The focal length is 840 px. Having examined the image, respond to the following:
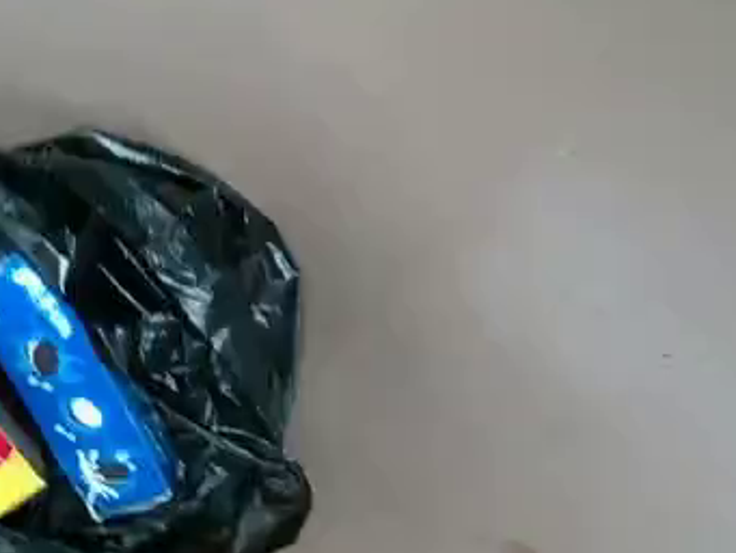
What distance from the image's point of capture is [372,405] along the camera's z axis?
58.6 cm

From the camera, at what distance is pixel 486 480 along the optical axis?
62.2cm

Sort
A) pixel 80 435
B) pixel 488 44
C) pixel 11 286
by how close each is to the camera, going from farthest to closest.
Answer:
pixel 488 44, pixel 80 435, pixel 11 286

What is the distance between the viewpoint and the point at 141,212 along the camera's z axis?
438 millimetres

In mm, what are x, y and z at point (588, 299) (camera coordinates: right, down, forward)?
(150, 16, 590)

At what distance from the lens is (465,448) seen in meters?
0.610

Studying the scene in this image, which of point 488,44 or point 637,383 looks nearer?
point 488,44

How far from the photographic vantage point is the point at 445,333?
578 millimetres

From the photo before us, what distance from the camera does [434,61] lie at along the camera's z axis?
0.521 meters

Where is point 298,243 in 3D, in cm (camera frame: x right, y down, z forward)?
(-4.5, -2.1, 53.9)

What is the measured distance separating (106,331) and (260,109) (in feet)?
0.550

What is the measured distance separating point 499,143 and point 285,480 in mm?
251

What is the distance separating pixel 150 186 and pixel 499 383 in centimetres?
28.8

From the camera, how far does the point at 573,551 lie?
65.6 cm

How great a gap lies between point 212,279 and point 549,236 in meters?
0.238

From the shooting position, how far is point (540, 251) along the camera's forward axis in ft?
1.877

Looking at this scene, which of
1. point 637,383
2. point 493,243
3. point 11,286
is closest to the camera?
point 11,286

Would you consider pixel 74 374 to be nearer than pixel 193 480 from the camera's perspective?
Yes

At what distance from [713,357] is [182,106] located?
1.354 ft

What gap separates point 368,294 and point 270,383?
9.4 centimetres

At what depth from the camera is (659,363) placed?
24.25 inches

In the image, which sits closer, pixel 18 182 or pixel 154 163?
pixel 18 182

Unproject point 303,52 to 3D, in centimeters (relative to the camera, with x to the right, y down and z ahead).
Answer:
(-3.9, -13.2, 50.4)
